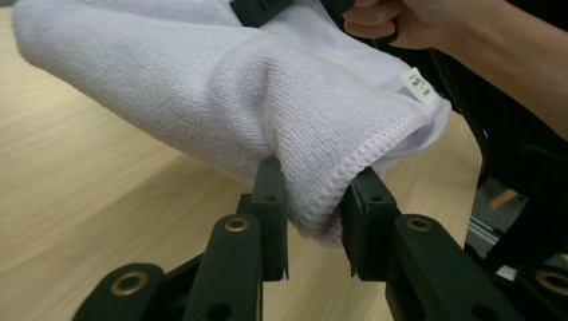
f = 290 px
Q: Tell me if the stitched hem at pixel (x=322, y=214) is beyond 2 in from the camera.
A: Yes
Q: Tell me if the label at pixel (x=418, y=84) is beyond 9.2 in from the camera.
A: No
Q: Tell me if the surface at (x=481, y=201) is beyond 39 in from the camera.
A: Yes
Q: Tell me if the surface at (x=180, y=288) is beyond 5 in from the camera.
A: No
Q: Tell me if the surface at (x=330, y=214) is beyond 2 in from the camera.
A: Yes
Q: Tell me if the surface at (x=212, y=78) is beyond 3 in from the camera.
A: Yes
